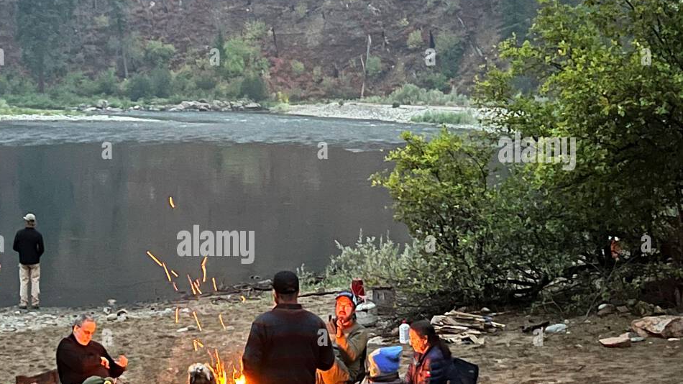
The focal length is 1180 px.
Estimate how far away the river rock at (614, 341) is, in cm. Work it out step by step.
Opposite edges: (600, 345), (630, 339)
Physical size ≈ 30.5 cm
Size in pixels = √((630 − 600)² + (345 − 339)²) = 31 px
Depth = focal length × physical size / size in pixels = 1180 × 30.5 / 31 = 1161.0 cm
